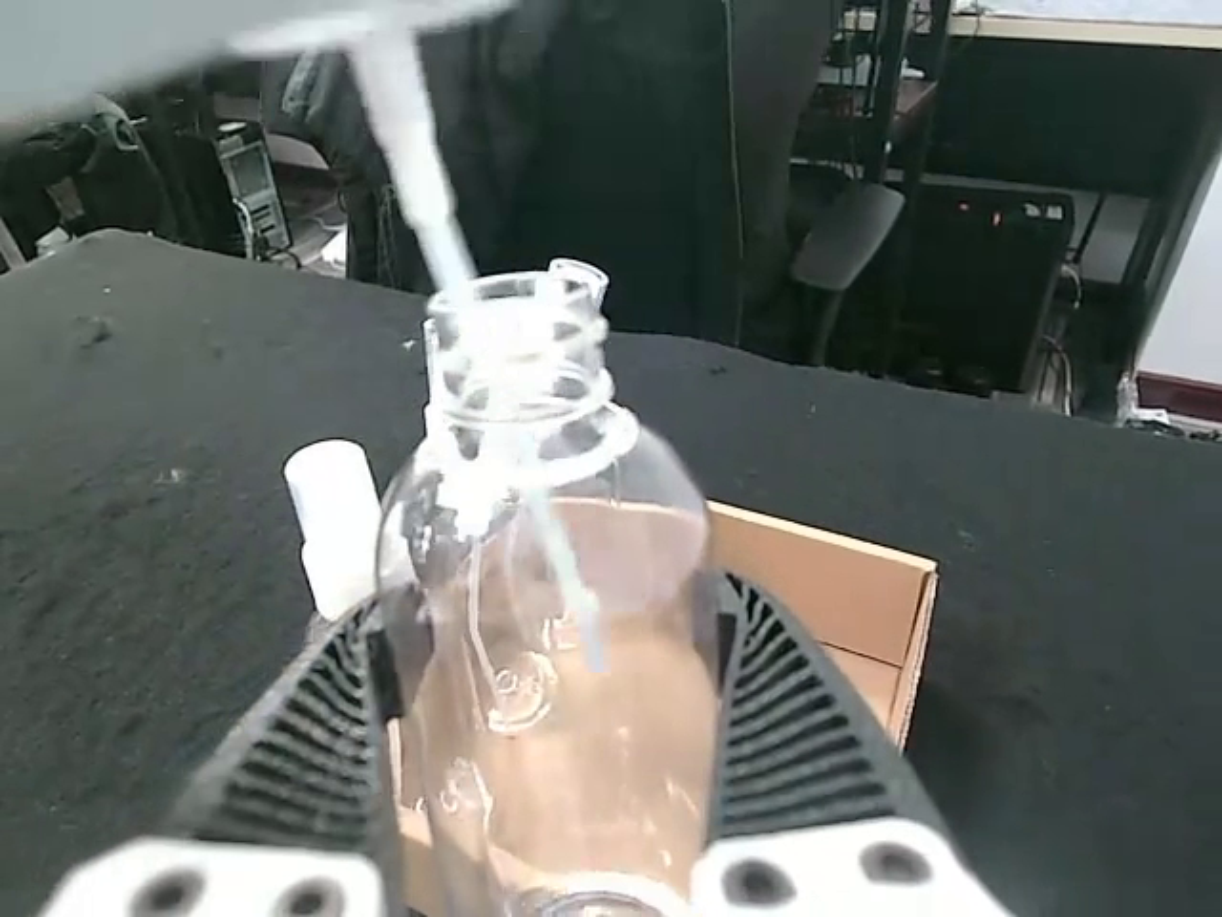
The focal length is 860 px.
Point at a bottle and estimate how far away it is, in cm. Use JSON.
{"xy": [548, 520], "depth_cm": 10.7}
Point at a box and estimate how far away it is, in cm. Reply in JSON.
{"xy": [860, 593], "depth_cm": 29.8}
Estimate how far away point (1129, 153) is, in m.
1.371
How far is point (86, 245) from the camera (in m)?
0.658
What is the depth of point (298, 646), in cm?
33.6
